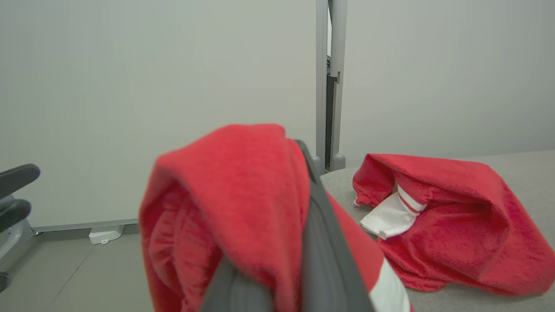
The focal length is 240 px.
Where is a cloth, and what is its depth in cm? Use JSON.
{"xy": [472, 244], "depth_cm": 21.3}
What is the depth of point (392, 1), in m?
0.59
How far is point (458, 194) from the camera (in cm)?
23.3
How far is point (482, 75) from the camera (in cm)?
69.2
